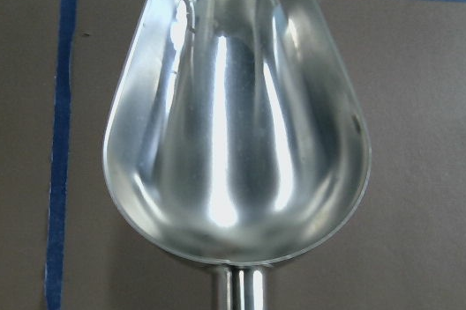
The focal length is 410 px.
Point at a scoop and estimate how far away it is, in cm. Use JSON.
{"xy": [236, 154], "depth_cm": 16.7}
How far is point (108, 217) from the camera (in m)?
0.242
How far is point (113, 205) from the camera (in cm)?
24.3
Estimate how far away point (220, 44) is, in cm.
18.2
